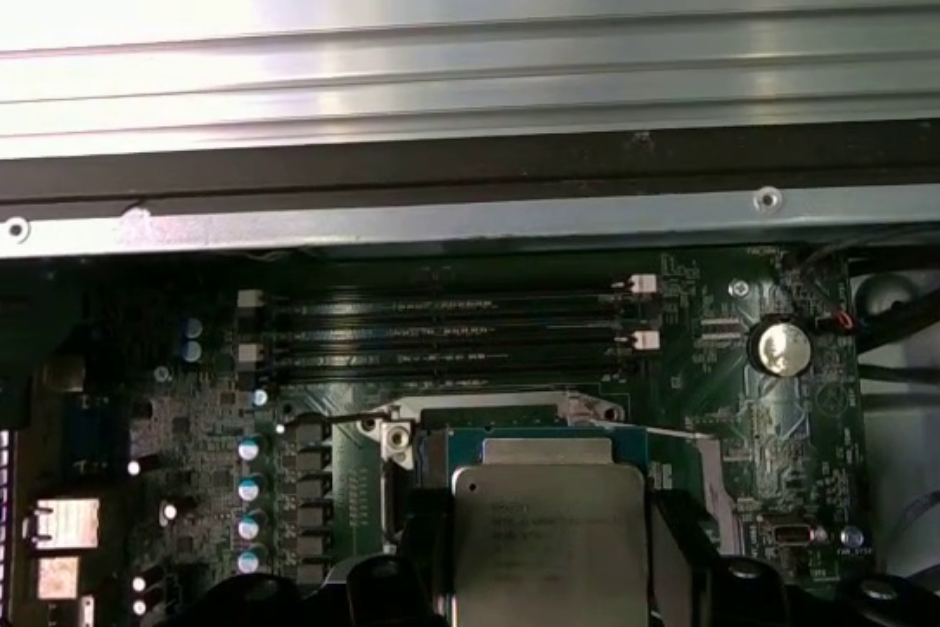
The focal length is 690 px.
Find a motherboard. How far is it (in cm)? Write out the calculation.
Position in the image: (296, 390)
Edge pixels: (64, 448), (861, 405)
Size in pixels = √((861 − 64)² + (448 − 405)²) = 798 px
True size ≈ 30.5 cm
Depth = focal length × true size ÷ size in pixels = 690 × 30.5 ÷ 798 = 26.4 cm
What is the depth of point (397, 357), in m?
0.267
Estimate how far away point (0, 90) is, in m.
0.311
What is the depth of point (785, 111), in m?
0.292
